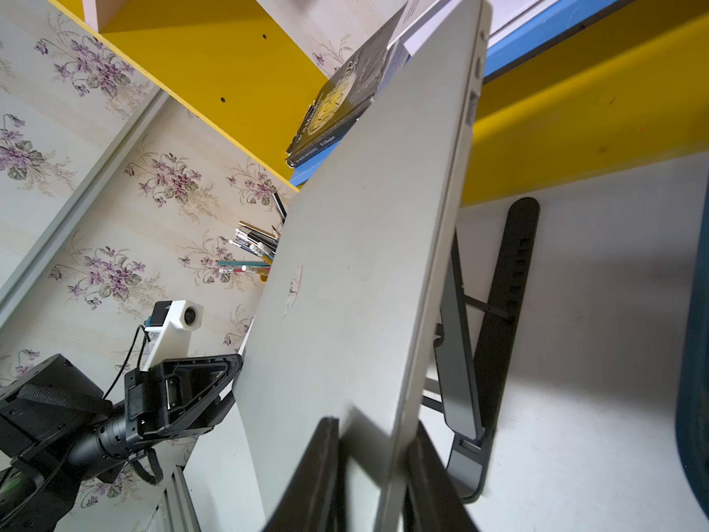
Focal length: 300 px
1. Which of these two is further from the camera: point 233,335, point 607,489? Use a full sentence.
Measured from the camera, the farther of point 233,335 and point 607,489 is point 233,335.
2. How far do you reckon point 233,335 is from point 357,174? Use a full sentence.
In the real scene, point 233,335 and point 357,174 are separated by 70.8 centimetres, point to point.
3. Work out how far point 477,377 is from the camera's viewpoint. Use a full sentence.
The camera is separated from point 477,377 by 24.8 centimetres.
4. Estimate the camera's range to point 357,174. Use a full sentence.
Point 357,174 sits 15.8 centimetres from the camera.
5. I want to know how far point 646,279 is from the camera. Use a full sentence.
The distance from the camera to point 646,279 comes out to 19.9 centimetres.
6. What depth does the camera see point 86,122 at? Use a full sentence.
The depth of point 86,122 is 60.5 centimetres.
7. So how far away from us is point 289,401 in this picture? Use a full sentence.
The distance between the lens and point 289,401 is 14.8 centimetres.
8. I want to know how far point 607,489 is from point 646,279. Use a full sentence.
The 3D distance between point 607,489 and point 646,279 comes to 12.9 centimetres.
